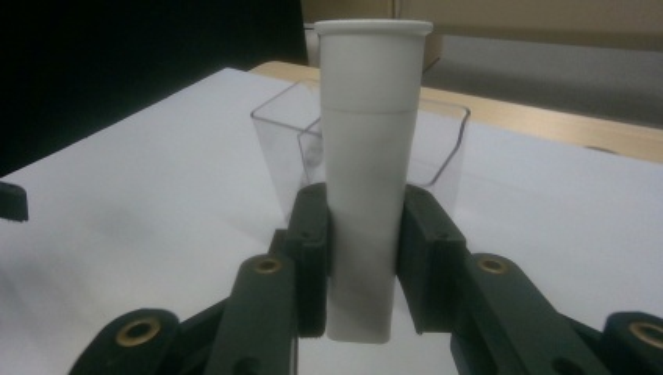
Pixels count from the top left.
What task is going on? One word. Grasping
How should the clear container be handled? Gently, gripping its sides without scratching
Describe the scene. Dark gripper fingers hold a tall white object with a flared rim in the middle of the view. Behind it, a clear plastic container rests on a white surface. There is a light wood edge and tan and grey background beyond.
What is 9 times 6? Nine times six is 54.
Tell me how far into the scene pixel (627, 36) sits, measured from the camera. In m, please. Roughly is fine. 1.26 meters.
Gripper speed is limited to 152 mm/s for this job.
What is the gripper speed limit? 152 mm/s
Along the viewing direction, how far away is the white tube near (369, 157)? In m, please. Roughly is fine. 0.08 meters.
